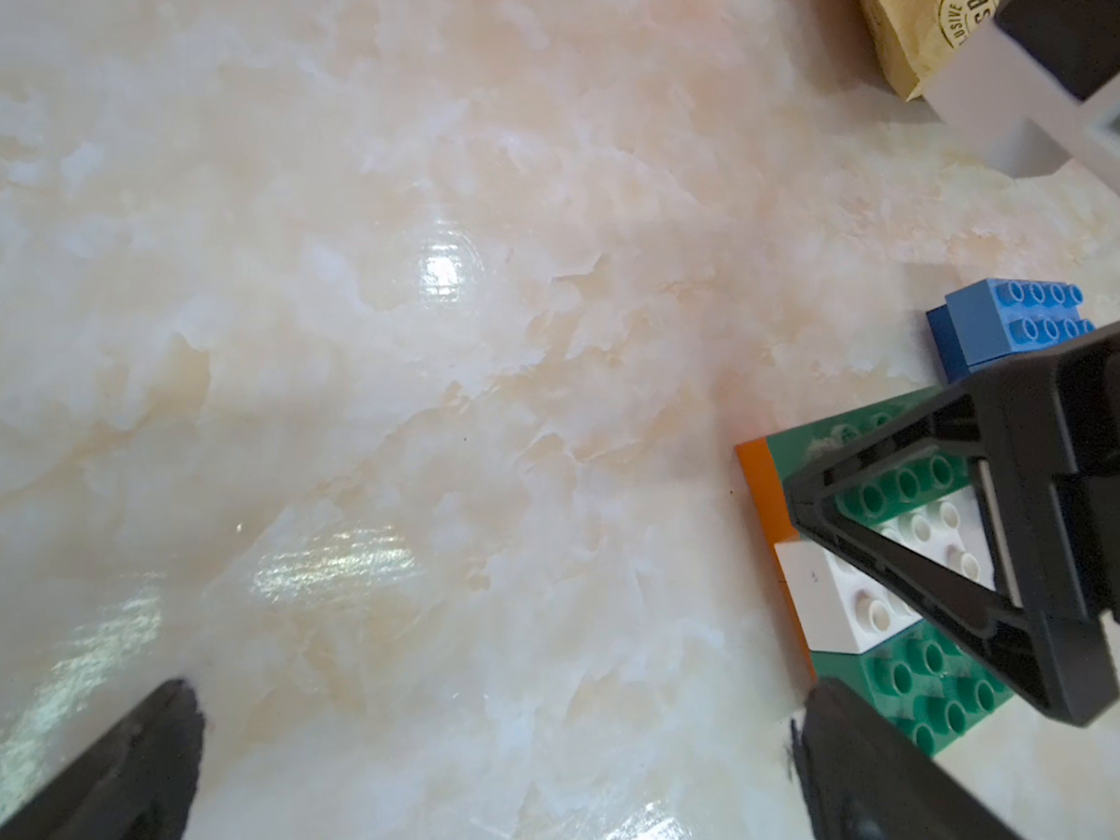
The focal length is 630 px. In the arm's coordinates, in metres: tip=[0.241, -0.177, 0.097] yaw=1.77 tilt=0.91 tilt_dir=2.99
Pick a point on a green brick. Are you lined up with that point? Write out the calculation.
Green brick: pixel (928, 688)
Spot straight below the gripper: (379, 666)
Offset right in the image ≈ 0.154 m
Offset up in the image ≈ -0.009 m
Image right, in the arm's axes = (cos(yaw), sin(yaw)) = (cos(1.77), sin(1.77)) = (-0.198, 0.980)
Image up, in the arm's axes = (-sin(yaw), cos(yaw)) = (-0.980, -0.198)
Move = offset right × image right + offset up × image up = 0.154 × (-0.198, 0.980) + (-0.009) × (-0.980, -0.198) = (-0.022, 0.153) m
New position = tip + move = (0.241, -0.177) + (-0.022, 0.153) = (0.219, -0.024) m
Length of the move = √((-0.022)² + 0.153²) = 0.155 m
Lined up (within 0.02 m)? 0.155 ≥ 0.02, so no
